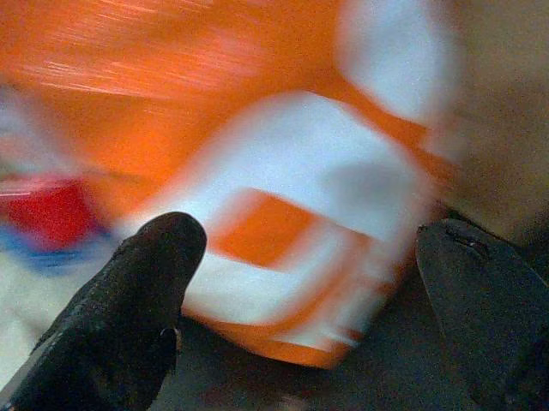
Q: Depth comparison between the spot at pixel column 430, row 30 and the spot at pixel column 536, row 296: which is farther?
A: The spot at pixel column 430, row 30.
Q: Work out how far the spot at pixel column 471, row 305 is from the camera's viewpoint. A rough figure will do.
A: 8cm.
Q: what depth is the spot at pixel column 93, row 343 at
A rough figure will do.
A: 6cm.
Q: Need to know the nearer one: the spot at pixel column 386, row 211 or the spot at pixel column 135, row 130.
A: The spot at pixel column 135, row 130.
